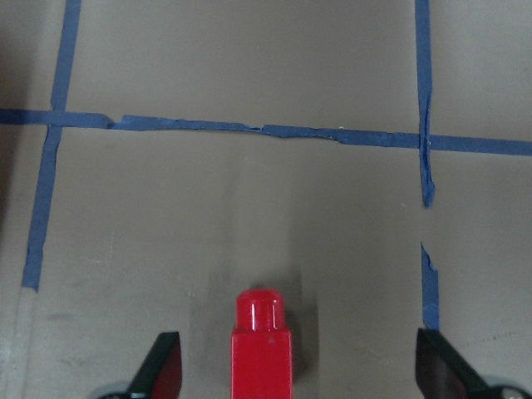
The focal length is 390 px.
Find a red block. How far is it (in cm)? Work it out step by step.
Location: (261, 338)
Opposite edges: (232, 344), (291, 344)
Size in pixels = 291 - 232 = 59 px
Physical size ≈ 3.1 cm
Distance from the camera = focal length * physical size / size in pixels = 390 * 3.1 / 59 = 20.5 cm
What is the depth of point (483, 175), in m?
0.254
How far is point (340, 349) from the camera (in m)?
0.233
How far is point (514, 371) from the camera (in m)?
0.235
